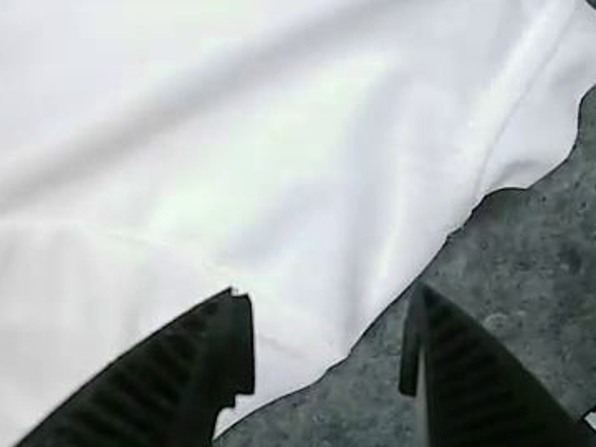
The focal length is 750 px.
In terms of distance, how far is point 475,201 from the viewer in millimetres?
222

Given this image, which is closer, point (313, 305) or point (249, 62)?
point (249, 62)

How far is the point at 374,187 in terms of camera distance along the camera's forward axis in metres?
0.219

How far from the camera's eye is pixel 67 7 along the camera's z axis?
0.199 m

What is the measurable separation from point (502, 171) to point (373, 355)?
0.069 metres

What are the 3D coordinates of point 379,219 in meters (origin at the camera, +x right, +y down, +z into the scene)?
(0.024, -0.001, 0.222)

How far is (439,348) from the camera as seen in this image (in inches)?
4.50

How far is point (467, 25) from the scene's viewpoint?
205 millimetres

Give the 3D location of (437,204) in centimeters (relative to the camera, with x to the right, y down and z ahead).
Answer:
(4.1, -0.6, 22.2)

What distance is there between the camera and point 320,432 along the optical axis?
0.244 metres

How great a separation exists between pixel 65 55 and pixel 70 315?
77 millimetres

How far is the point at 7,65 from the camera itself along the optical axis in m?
0.203

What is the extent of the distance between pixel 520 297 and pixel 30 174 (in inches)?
5.92

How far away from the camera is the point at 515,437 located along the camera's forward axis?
9.5cm

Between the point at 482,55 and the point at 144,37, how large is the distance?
0.093 m

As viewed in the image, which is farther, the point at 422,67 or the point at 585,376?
the point at 585,376
